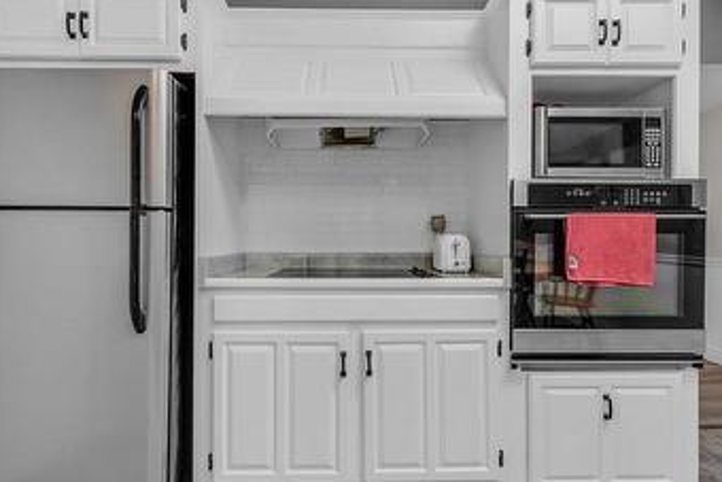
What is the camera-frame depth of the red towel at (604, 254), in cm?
238.7
